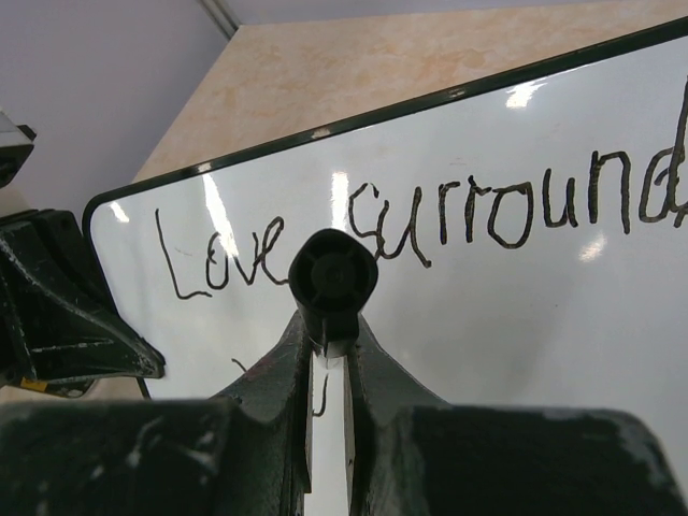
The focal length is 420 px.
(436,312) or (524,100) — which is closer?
(524,100)

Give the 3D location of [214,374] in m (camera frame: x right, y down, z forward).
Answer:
(-0.078, 0.068, 0.254)

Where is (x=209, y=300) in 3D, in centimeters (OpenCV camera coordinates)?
(-7.7, 2.2, 24.1)

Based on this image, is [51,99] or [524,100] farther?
[51,99]

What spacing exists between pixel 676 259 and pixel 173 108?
77.4 cm

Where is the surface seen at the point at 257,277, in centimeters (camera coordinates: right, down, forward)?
(-4.6, 0.9, 22.5)

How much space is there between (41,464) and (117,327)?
0.851ft

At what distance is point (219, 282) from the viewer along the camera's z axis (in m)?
0.235

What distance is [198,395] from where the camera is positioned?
0.865 feet

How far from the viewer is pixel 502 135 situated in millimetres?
166

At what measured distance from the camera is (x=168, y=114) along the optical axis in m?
0.738

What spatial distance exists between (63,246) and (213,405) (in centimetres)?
28.0

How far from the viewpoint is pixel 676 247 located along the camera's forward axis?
0.155 meters

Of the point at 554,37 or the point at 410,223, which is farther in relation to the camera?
the point at 554,37

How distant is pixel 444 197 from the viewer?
0.181 meters

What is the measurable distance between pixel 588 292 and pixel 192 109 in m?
0.674

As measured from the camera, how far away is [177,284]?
0.246 metres

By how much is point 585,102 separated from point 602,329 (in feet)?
0.298

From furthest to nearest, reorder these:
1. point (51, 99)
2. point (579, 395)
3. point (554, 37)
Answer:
point (51, 99) → point (554, 37) → point (579, 395)

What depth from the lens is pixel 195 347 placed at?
0.254 metres

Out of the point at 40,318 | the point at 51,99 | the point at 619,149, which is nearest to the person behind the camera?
the point at 619,149

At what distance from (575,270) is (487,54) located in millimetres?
382

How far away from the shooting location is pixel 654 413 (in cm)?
17.7
